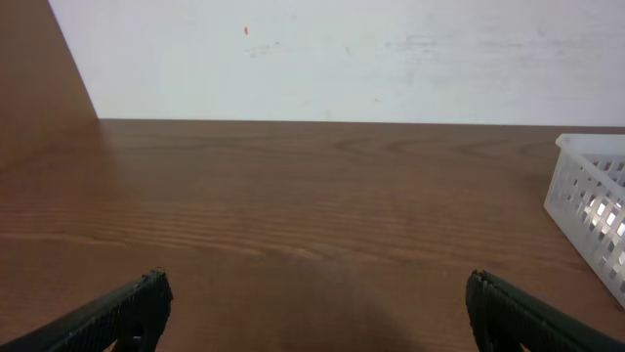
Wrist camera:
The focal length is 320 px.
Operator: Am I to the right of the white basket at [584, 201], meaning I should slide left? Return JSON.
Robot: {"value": false}
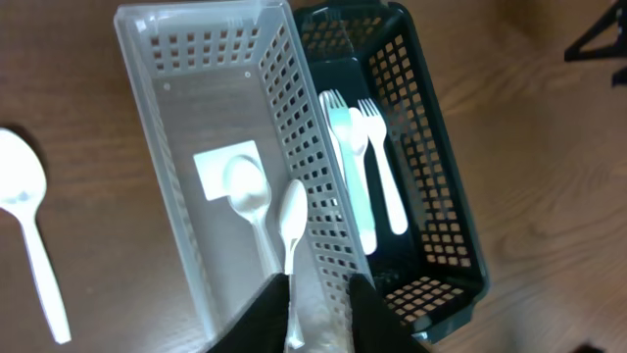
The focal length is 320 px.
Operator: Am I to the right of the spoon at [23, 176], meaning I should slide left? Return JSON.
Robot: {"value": true}
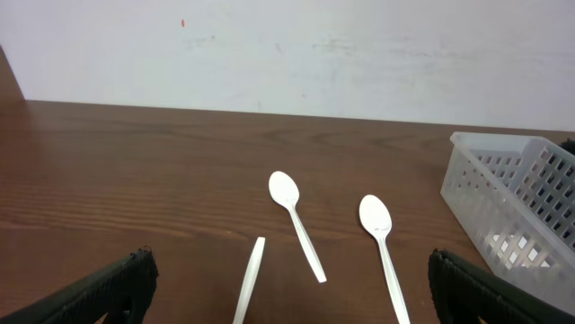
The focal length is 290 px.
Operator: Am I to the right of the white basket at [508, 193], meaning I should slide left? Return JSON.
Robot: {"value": false}
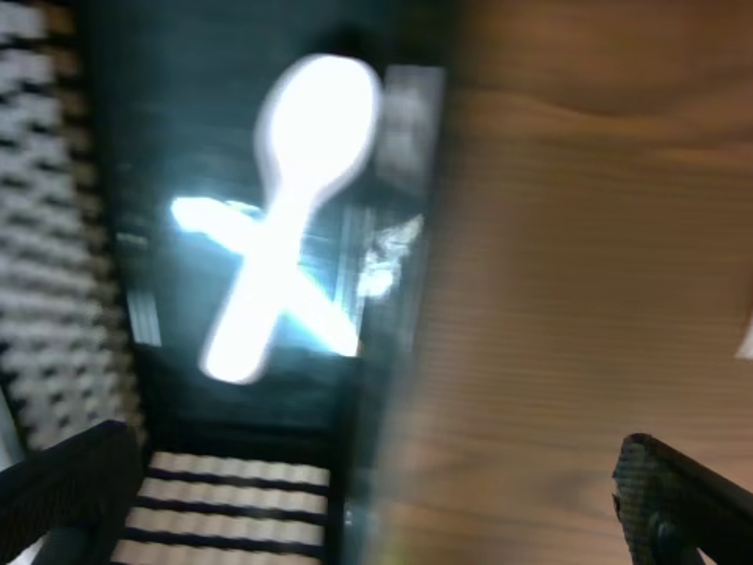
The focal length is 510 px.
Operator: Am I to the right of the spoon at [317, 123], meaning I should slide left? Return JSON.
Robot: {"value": true}
